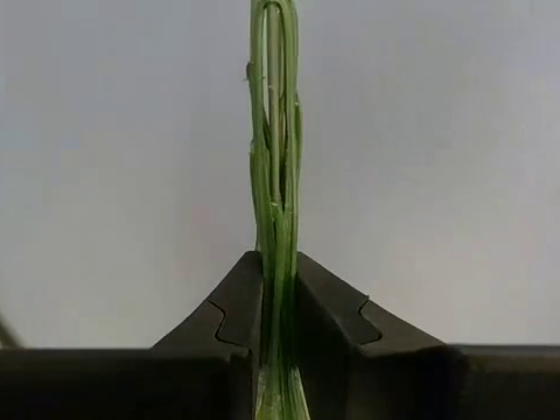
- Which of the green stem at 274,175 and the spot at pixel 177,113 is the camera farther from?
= spot at pixel 177,113
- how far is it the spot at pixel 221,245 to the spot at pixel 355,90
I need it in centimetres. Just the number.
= 9
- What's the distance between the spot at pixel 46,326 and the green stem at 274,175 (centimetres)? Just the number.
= 20
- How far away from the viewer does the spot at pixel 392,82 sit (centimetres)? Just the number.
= 16
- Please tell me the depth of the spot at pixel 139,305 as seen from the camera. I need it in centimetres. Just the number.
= 20
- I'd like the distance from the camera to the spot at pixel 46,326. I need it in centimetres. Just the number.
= 22
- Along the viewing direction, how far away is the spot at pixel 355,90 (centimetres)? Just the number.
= 16
